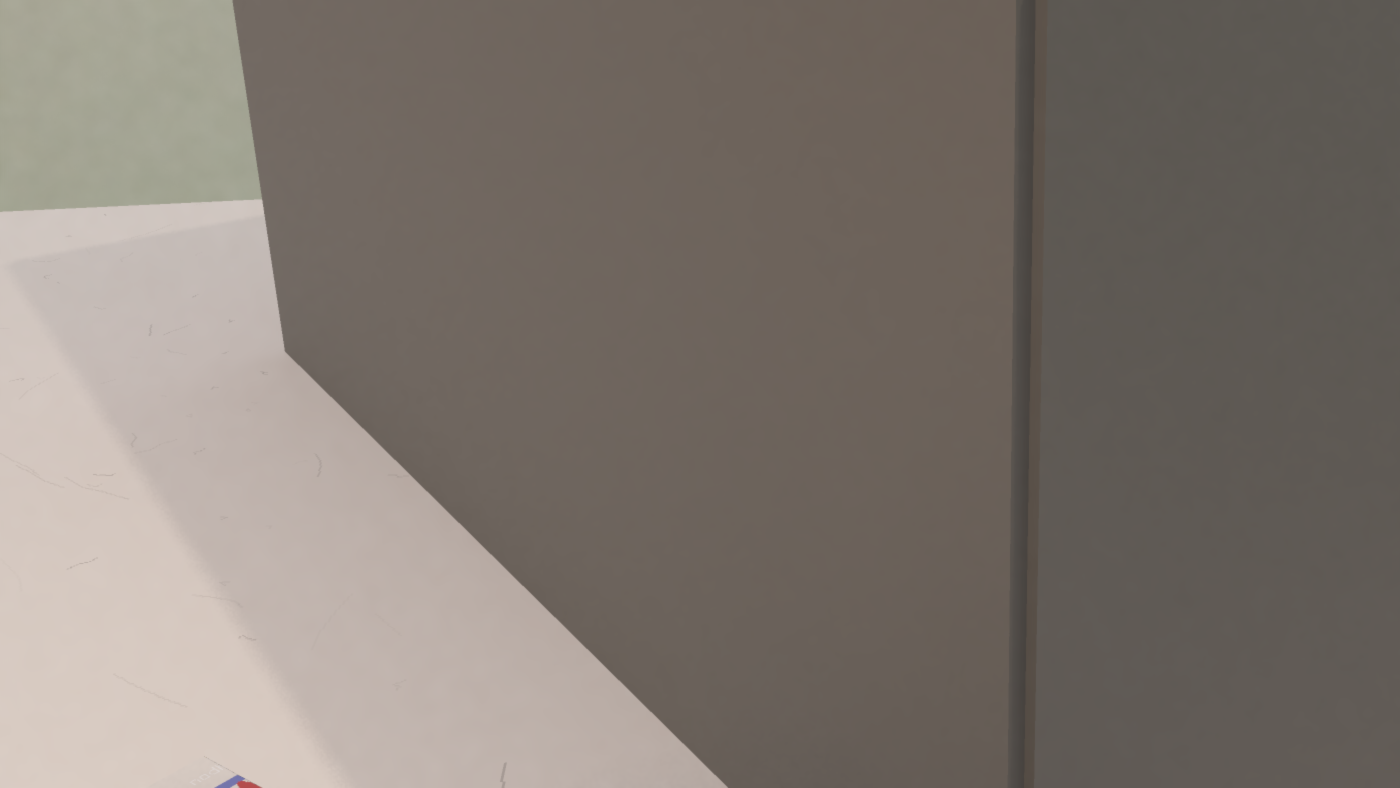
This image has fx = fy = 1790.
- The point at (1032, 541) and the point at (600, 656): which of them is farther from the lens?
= point at (600, 656)
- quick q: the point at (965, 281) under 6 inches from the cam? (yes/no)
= No.
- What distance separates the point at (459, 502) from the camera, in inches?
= 21.4
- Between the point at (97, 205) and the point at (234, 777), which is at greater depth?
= point at (97, 205)
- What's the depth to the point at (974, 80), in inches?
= 10.5
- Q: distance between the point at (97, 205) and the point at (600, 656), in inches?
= 81.0
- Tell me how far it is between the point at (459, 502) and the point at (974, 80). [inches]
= 12.1
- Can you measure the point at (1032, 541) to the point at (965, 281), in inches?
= 1.7
